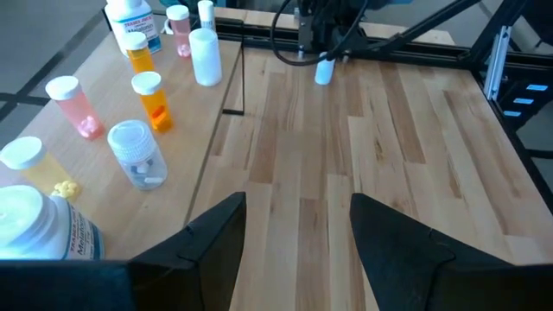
left or right from the fingertips to the white cap at (23, 152): Left
left or right from the fingertips to the yellow bottle at (147, 80): Left
forward reach from the jaw tips to the yellow bottle at (147, 80): 18.2 centimetres
fingers-to-yellow bottle at (147, 80) vertical offset, gripper frame: 3.4 centimetres up
the white cap at (23, 152) depth along approach from the gripper tips: 9.8 centimetres
